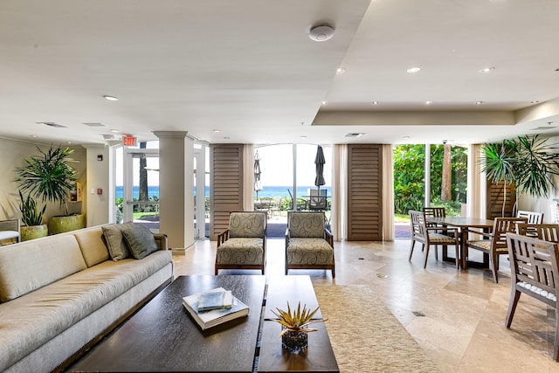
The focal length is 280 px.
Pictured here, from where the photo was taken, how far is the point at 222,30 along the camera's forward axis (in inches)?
72.5

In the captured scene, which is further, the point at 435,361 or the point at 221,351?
the point at 435,361

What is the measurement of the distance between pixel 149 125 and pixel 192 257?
247 cm

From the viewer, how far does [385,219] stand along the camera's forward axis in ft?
22.2

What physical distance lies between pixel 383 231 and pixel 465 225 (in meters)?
2.60

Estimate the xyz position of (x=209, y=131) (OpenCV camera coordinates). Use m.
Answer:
(-1.32, -1.03, 5.21)

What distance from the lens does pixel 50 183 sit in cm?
605

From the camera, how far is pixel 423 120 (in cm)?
473

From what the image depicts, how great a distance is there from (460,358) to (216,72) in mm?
3108

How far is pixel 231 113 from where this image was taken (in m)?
3.92

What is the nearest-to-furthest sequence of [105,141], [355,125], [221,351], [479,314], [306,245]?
1. [221,351]
2. [479,314]
3. [306,245]
4. [355,125]
5. [105,141]

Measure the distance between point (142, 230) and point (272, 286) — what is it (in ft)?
6.56

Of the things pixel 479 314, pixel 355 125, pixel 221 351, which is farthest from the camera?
pixel 355 125

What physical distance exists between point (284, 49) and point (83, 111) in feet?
10.6

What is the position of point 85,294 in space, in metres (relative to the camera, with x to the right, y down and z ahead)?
(-1.55, 0.86, 2.21)

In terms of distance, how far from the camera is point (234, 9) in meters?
1.63

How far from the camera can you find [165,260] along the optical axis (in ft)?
11.6

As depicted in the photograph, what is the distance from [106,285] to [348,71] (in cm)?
319

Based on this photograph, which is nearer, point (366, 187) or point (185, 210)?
point (185, 210)

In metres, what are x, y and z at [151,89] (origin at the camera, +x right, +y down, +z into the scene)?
(-1.36, -1.03, 2.94)

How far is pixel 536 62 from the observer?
281cm

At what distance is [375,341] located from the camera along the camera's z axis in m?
2.31
